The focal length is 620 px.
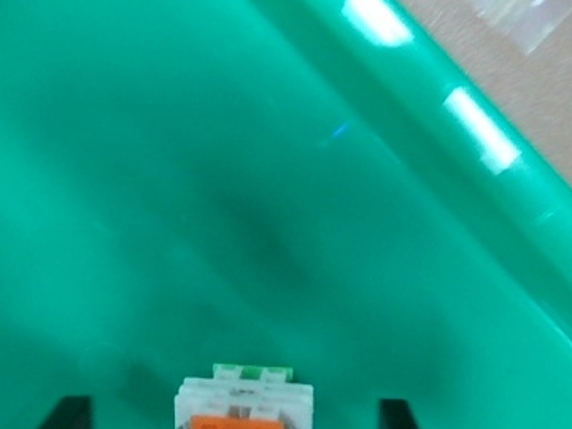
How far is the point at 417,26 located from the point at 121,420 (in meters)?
0.146

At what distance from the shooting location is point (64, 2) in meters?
0.161

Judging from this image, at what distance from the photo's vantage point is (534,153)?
0.431 ft

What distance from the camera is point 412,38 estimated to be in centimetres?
12.7

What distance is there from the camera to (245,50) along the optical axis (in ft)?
0.525

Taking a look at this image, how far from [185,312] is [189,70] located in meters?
0.070

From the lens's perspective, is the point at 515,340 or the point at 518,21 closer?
the point at 518,21

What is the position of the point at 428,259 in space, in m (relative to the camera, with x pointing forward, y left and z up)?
(0.170, -0.039, -0.012)

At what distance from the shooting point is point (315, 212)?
6.68 inches

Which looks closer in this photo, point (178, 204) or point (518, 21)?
point (518, 21)

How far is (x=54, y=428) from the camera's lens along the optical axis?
0.450 feet

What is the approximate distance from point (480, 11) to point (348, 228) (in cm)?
6.5

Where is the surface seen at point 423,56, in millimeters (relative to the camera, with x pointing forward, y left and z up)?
(127, -29, 33)

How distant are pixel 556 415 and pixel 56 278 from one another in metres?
0.150

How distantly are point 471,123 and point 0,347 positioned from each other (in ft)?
0.507

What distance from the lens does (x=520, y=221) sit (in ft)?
0.446

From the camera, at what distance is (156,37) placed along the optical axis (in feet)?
0.530

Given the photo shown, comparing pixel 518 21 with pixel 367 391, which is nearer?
pixel 518 21

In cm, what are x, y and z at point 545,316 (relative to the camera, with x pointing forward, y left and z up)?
(17.0, -7.1, -2.8)

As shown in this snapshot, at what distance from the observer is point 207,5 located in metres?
0.158

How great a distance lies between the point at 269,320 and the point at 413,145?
0.065m
